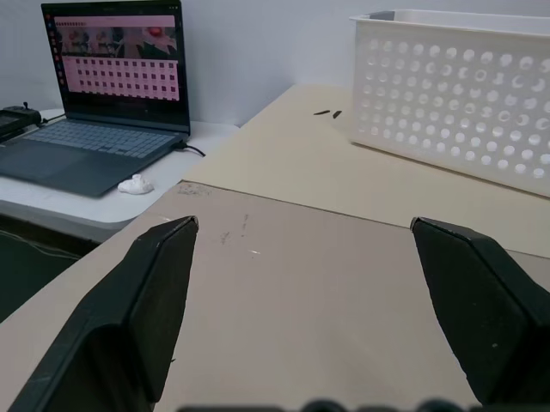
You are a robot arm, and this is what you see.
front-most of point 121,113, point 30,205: point 30,205
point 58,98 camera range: 0.787 m
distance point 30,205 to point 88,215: 0.101 m
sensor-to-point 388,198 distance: 0.314 m
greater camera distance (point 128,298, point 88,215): point 88,215
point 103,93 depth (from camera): 0.675 m
